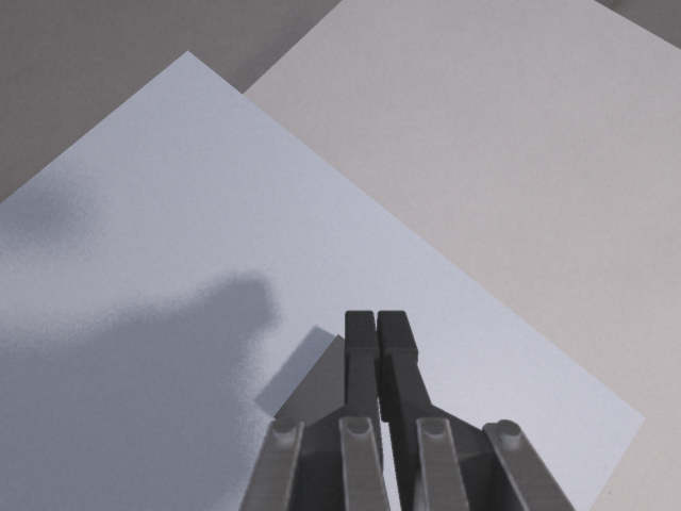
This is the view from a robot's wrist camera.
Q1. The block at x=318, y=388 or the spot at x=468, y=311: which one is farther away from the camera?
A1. The spot at x=468, y=311.

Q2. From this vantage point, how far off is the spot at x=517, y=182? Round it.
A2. Around 28 cm.

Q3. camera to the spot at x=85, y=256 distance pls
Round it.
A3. Around 27 cm.

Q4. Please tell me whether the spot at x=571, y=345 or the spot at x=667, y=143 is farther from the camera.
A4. The spot at x=667, y=143.

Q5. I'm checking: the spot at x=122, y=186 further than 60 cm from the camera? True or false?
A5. False.

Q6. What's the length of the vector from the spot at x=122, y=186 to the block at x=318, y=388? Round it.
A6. Around 21 cm.

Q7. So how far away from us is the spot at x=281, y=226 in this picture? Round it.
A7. Around 27 cm.

